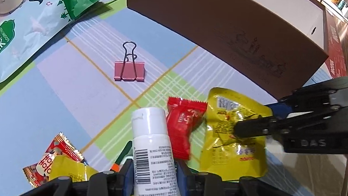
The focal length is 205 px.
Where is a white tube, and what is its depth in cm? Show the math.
Pixel: (153, 149)
Endpoints: (133, 164), (174, 163)
Apparent size = √((174 − 133)² + (164 − 163)²) = 41 px
Physical size ≈ 2.9 cm
Distance from the camera = focal length × physical size / apparent size = 205 × 2.9 / 41 = 14.5 cm
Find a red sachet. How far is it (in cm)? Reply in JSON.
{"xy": [183, 126], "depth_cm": 22.3}
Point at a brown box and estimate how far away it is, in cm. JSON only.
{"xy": [228, 27], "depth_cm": 25.9}
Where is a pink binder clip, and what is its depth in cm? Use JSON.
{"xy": [129, 71], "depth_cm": 27.0}
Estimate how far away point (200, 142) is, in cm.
23.9
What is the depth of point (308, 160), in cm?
23.4
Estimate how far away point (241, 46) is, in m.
0.267
